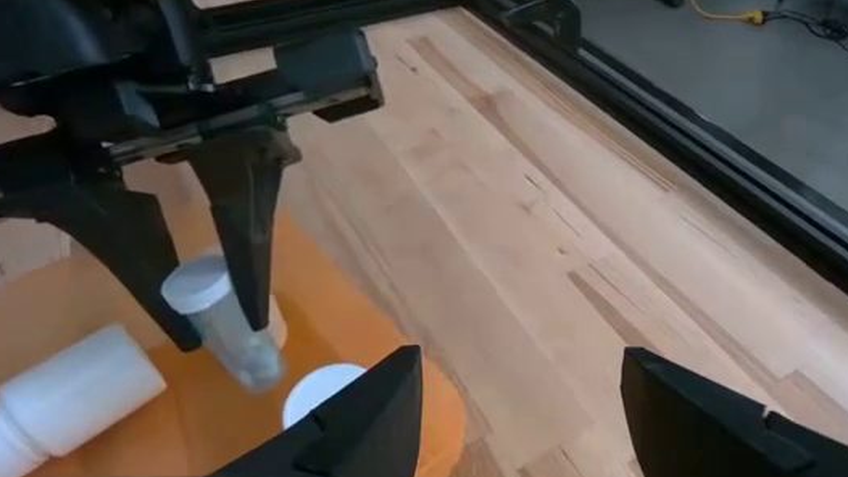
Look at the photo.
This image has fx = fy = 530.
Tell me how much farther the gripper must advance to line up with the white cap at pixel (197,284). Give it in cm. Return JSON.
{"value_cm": 8.9}

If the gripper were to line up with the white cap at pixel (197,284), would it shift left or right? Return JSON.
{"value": "left"}

